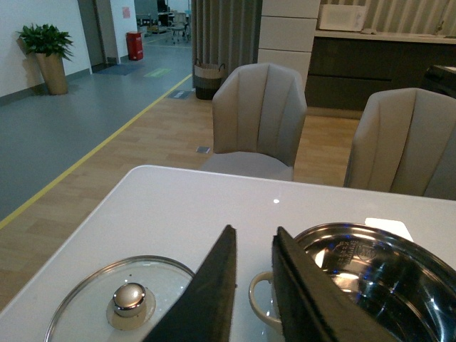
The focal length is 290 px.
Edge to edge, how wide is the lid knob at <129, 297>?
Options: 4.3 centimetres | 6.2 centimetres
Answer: 4.3 centimetres
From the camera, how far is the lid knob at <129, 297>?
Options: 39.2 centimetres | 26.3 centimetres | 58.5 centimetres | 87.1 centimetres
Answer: 39.2 centimetres
